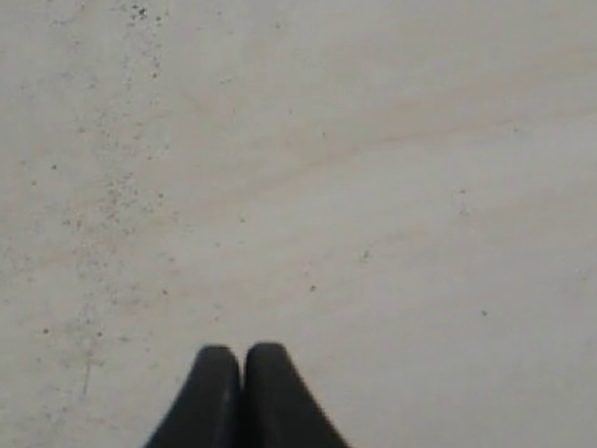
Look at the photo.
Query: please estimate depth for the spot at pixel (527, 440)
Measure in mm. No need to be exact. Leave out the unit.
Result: 178
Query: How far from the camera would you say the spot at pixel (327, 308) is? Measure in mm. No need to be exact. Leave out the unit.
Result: 191
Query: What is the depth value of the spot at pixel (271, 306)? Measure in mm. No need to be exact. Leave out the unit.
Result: 193
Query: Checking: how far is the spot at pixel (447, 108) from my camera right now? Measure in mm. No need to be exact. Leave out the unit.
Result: 202
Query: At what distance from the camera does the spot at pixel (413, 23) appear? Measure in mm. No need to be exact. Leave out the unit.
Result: 209
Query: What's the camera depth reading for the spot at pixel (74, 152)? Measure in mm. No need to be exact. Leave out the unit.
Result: 210
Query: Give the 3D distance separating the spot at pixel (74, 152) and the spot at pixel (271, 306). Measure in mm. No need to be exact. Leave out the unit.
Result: 69
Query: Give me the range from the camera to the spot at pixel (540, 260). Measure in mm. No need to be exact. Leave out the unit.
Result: 189
